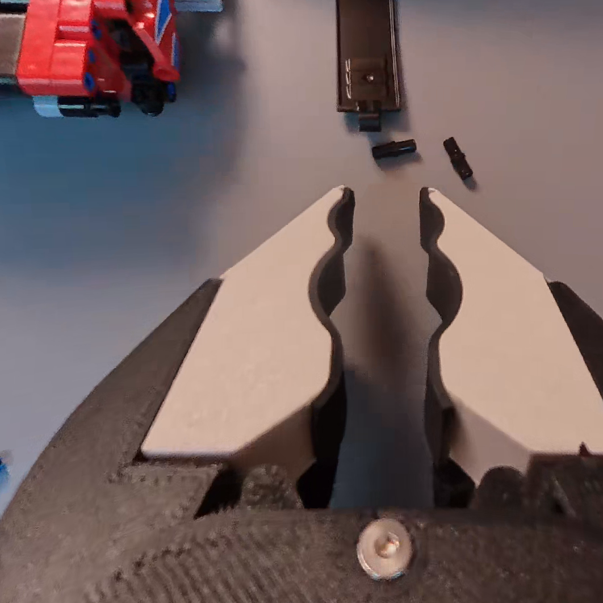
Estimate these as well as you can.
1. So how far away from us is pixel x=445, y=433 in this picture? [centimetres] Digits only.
7.4
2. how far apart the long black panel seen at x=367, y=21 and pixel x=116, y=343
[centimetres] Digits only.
14.8
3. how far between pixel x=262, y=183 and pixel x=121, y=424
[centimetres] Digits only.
11.0
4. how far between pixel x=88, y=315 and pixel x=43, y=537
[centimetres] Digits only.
11.3
